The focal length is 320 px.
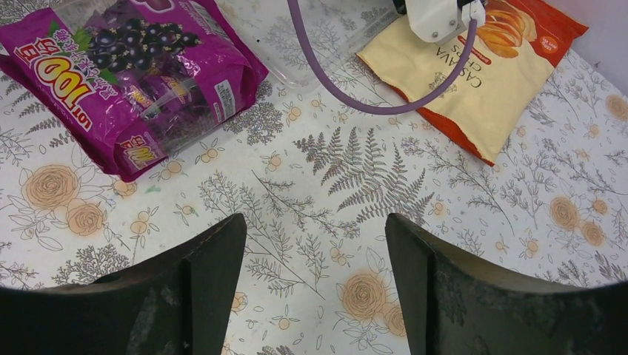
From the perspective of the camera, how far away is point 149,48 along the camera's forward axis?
0.242 metres

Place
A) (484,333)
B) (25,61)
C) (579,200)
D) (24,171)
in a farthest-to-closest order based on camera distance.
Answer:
(579,200) → (24,171) → (25,61) → (484,333)

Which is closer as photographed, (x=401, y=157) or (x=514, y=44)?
(x=401, y=157)

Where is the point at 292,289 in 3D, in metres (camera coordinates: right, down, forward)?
(-0.022, 0.097, 0.287)

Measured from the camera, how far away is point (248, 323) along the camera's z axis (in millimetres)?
272

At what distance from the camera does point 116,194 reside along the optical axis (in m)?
0.280

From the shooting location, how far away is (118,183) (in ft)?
0.928

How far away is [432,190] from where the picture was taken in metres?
0.344

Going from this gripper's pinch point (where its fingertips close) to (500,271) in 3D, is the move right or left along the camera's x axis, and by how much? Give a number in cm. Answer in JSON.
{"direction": "right", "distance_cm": 4.8}

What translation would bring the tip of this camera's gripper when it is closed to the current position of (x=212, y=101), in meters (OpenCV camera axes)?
(-0.087, -0.085, 0.118)

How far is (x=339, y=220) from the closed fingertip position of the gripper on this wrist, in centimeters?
16.8

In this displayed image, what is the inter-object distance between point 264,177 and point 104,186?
14.0 cm

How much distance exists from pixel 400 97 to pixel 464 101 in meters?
0.074

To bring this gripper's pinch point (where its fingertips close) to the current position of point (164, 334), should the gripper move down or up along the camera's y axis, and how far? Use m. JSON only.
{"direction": "down", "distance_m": 0.017}

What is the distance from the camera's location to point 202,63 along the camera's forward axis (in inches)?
9.86

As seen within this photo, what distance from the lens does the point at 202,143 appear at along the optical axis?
1.013ft

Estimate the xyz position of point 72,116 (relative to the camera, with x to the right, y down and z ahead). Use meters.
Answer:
(-0.179, -0.047, 0.232)

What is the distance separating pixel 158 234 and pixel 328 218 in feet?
0.505

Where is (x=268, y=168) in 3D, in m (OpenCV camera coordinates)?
(-0.048, -0.013, 0.315)

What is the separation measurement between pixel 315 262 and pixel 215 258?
0.200 m

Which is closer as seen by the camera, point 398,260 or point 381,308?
point 398,260

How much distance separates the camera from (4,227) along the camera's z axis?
0.256 m

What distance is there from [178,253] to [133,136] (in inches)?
7.03

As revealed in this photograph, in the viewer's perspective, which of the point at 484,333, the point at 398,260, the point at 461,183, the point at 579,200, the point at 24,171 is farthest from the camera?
the point at 579,200

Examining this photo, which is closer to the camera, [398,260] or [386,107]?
[398,260]

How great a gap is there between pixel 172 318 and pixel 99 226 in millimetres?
245

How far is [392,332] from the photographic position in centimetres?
29.4
